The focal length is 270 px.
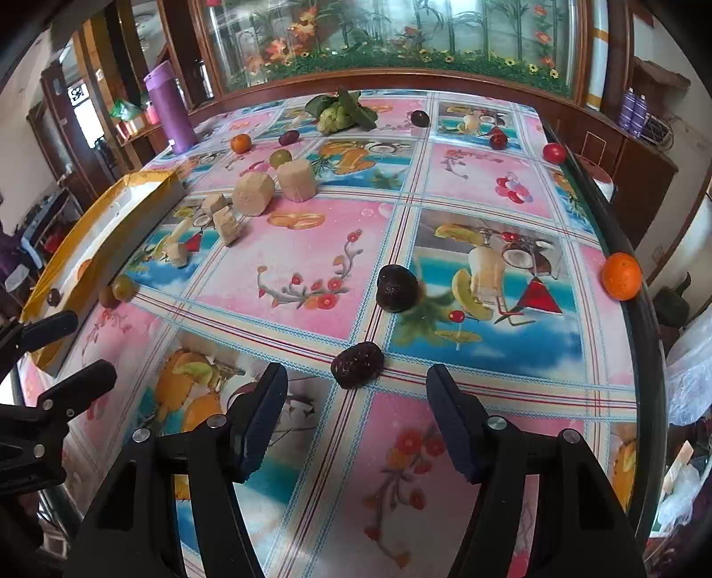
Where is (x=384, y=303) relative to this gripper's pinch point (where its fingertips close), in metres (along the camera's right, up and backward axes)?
(0.016, 0.033, -0.021)

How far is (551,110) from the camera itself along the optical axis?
27.87 inches

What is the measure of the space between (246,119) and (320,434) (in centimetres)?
59.1

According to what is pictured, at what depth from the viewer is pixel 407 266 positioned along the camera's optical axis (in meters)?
0.175

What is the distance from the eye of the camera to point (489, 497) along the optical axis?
0.045 metres

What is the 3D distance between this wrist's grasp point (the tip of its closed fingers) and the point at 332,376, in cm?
1.6

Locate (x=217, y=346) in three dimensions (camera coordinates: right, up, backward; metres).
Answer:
(-0.085, -0.031, -0.155)

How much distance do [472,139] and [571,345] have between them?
29.3cm

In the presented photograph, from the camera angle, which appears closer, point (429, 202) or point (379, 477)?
point (379, 477)

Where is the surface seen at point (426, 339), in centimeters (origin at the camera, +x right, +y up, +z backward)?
(3.9, -2.3, -14.4)

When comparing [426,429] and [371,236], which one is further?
[371,236]

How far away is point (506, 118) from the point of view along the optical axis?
307 mm

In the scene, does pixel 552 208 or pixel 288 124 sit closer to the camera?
pixel 552 208

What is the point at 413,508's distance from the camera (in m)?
0.093

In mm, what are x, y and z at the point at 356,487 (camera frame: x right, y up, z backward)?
(1, -87, -102)

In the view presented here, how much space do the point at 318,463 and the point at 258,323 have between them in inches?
3.59

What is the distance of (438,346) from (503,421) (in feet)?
0.230

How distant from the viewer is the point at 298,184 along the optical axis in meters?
0.217

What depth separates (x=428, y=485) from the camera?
0.325 ft

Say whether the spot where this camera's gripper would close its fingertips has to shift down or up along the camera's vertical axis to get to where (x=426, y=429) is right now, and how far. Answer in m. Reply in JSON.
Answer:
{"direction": "down", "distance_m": 0.026}

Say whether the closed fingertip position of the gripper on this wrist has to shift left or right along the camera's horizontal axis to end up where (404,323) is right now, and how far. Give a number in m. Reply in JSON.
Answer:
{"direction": "right", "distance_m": 0.027}

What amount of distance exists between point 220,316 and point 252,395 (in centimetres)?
10.0

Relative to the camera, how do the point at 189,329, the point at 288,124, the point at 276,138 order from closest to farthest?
the point at 189,329 < the point at 276,138 < the point at 288,124

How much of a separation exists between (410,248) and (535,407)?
0.130m

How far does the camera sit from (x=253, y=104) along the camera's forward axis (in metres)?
1.090

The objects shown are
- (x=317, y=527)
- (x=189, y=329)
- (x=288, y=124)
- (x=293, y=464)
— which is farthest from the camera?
(x=288, y=124)

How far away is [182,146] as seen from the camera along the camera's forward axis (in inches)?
17.08
